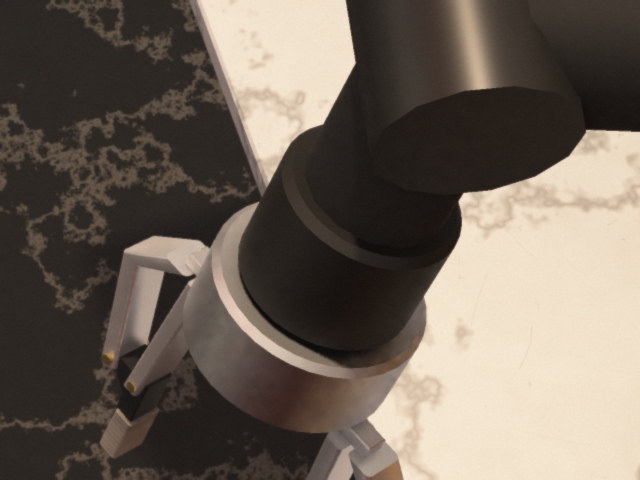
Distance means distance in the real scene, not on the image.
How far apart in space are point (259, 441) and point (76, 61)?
16.76 inches

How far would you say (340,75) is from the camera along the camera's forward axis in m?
1.238

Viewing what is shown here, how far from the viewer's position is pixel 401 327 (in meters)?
0.746

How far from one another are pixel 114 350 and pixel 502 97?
25.7cm

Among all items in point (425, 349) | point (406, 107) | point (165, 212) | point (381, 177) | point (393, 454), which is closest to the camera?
point (406, 107)

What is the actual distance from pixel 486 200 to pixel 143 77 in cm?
91.6

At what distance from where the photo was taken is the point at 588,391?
115.6 cm

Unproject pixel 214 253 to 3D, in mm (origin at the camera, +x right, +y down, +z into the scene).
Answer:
(-36, 5, 751)

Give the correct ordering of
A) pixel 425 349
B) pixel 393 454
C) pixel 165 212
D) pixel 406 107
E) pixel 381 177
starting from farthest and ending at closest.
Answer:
pixel 165 212 → pixel 425 349 → pixel 393 454 → pixel 381 177 → pixel 406 107

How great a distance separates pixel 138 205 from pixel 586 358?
90.8 cm

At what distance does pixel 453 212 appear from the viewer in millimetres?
731

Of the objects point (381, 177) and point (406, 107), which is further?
point (381, 177)

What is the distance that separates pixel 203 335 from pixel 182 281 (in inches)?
48.41

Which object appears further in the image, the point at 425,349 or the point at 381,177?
the point at 425,349

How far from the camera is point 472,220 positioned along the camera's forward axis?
1199 millimetres

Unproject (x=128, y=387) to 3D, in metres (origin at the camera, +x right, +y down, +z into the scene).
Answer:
(-0.074, 0.057, 0.841)

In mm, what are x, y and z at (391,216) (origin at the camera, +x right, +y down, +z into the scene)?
(23, -8, 698)

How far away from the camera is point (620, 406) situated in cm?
115.2

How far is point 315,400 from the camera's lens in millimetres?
743

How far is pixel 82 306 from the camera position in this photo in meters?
1.965

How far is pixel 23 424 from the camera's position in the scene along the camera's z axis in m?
1.913
